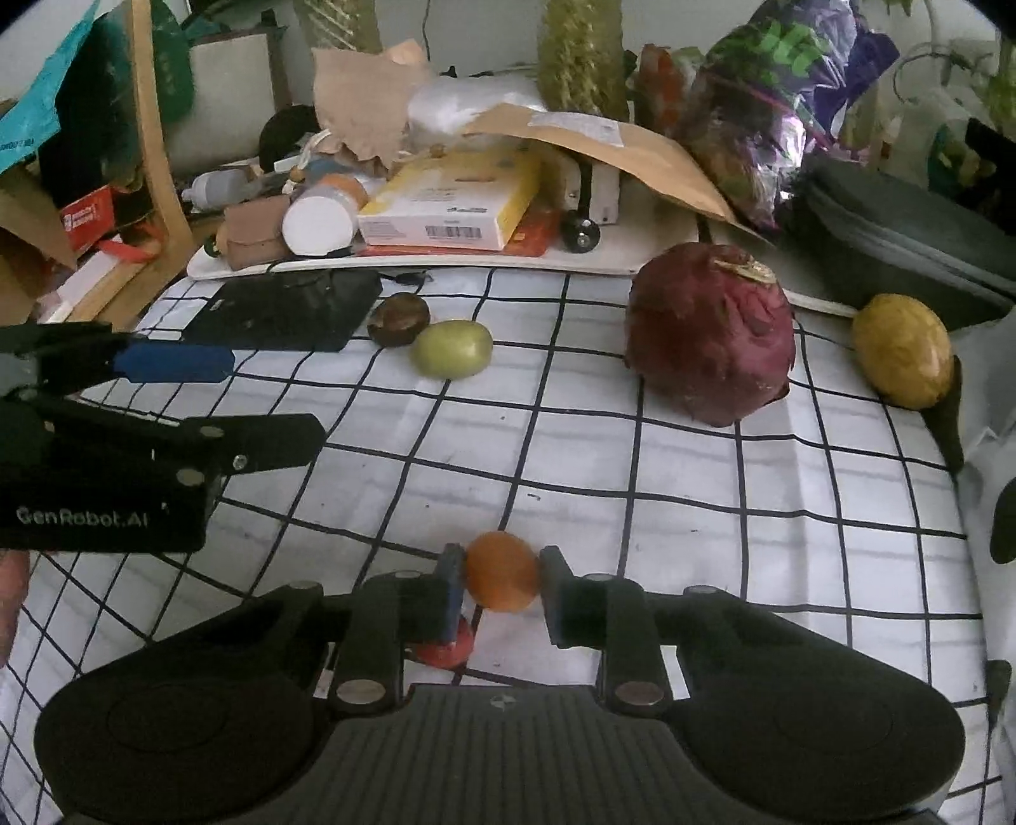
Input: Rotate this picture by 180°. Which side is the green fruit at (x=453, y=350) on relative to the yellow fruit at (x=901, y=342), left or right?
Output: right
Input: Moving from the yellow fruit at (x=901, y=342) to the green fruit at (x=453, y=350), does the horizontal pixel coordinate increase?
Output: no
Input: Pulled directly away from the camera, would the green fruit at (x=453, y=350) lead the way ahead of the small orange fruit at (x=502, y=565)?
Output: yes
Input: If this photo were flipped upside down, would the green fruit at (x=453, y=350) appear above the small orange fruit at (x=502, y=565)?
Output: no
